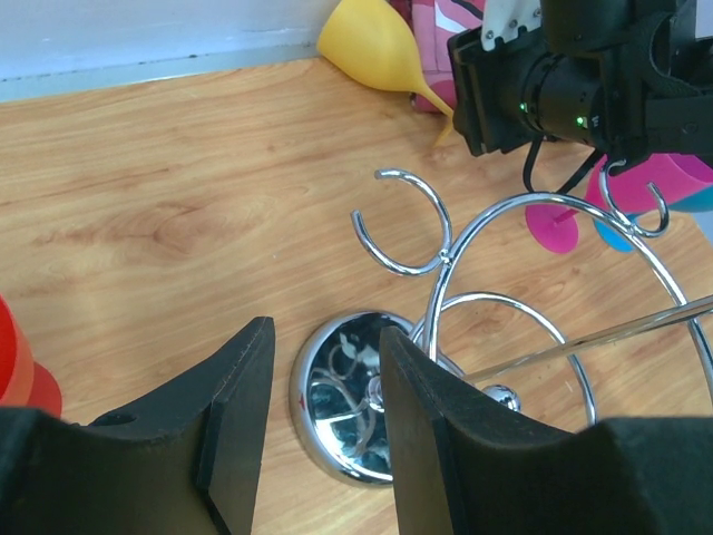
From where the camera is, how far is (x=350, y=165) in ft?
1.625

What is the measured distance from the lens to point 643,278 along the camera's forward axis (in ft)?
1.985

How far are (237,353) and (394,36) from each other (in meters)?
0.457

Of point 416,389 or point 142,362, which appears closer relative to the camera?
point 416,389

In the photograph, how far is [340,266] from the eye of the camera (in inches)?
17.61

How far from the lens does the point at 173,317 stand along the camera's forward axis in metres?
0.372

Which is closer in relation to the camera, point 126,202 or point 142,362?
point 142,362

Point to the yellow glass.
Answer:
[375, 45]

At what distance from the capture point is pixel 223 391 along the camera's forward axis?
87mm

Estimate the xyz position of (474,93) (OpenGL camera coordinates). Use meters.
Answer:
(0.091, 0.135, -0.379)

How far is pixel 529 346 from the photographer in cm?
49.9

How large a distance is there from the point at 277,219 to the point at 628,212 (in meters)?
0.351

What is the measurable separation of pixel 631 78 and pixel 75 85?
1.440ft

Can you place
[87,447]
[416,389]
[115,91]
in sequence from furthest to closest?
[115,91]
[416,389]
[87,447]

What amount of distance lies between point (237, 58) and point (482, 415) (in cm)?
51.0

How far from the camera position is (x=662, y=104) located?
264 millimetres

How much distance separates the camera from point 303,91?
50.7cm

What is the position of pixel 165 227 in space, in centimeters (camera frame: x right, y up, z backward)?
(-16.1, 3.3, -39.5)
